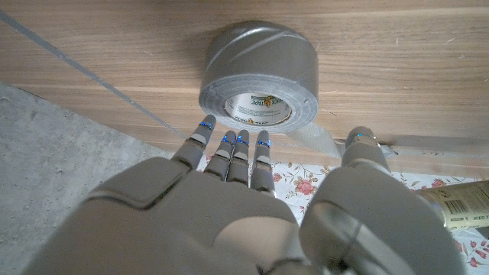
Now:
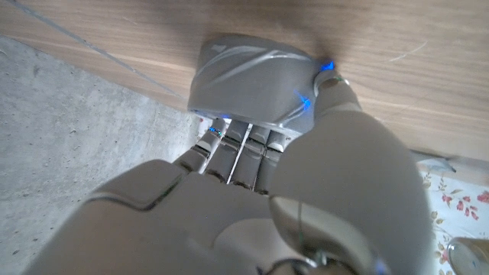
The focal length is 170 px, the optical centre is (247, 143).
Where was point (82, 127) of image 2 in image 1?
[69, 167]
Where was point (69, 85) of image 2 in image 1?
[62, 127]
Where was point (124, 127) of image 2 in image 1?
[109, 168]
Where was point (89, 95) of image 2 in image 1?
[79, 136]
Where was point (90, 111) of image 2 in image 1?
[78, 151]
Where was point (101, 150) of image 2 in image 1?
[85, 191]
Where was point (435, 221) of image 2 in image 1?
hidden
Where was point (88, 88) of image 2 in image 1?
[78, 129]
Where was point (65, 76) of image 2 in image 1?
[59, 118]
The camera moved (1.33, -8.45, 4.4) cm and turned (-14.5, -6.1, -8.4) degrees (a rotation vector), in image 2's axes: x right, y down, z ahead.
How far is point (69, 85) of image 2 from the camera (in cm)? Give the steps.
In image 1: (62, 127)
Lens distortion: small, but non-square pixels can throw off triangulation
Depth by eye ≈ 38.1 cm
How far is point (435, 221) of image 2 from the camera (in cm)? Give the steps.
In image 1: hidden, so can't triangulate
Depth by eye ≈ 56.0 cm
